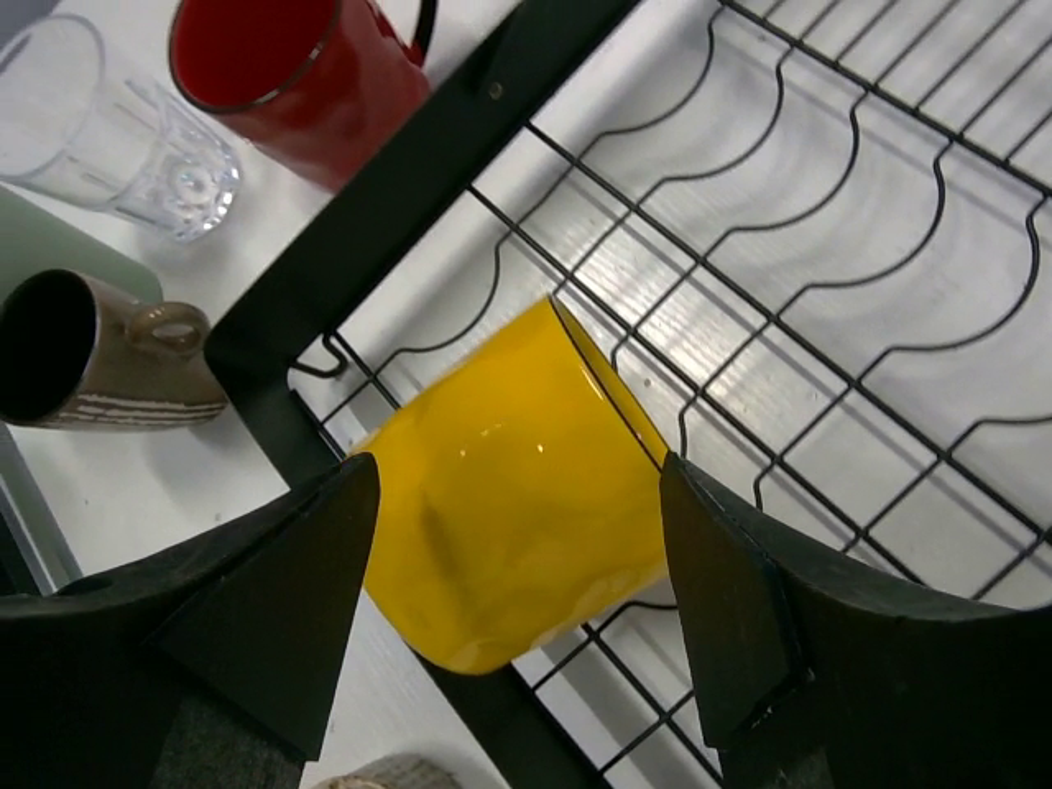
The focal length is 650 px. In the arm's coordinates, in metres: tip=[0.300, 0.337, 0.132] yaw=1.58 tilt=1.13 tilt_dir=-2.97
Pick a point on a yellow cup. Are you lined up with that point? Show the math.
Yellow cup: at (520, 518)
Where the gripper would land if it went straight down: (533, 475)
Gap right in the image ~ -0.004 m
Gap up in the image ~ -0.011 m
Image right, in the arm's axes = (cos(yaw), sin(yaw)) = (cos(1.58), sin(1.58)) = (-0.009, 1.000)
Image up, in the arm's axes = (-sin(yaw), cos(yaw)) = (-1.000, -0.009)
Move = gap right * image right + gap up * image up = -0.004 * (-0.009, 1.000) + (-0.011) * (-1.000, -0.009) = (0.011, -0.004) m
Goal = tip + move = (0.300, 0.337) + (0.011, -0.004) = (0.311, 0.333) m
Distance to move = sqrt(0.011**2 + (-0.004)**2) = 0.012 m
Lined up (within 0.02 m)? 0.012 < 0.02, so yes
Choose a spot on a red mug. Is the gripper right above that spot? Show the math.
Red mug: at (316, 81)
Where the gripper would land if it went straight down: (533, 475)
Gap right in the image ~ -0.103 m
Gap up in the image ~ 0.160 m
Image right, in the arm's axes = (cos(yaw), sin(yaw)) = (cos(1.58), sin(1.58)) = (-0.009, 1.000)
Image up, in the arm's axes = (-sin(yaw), cos(yaw)) = (-1.000, -0.009)
Move = gap right * image right + gap up * image up = -0.103 * (-0.009, 1.000) + 0.160 * (-1.000, -0.009) = (-0.159, -0.104) m
Goal = tip + move = (0.300, 0.337) + (-0.159, -0.104) = (0.141, 0.233) m
Distance to move = sqrt((-0.159)**2 + (-0.104)**2) = 0.190 m
Lined up (within 0.02 m)? 0.190 >= 0.02, so no
